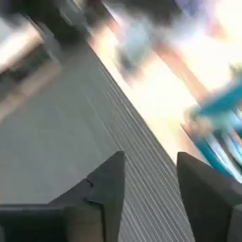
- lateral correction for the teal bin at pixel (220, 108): Right.
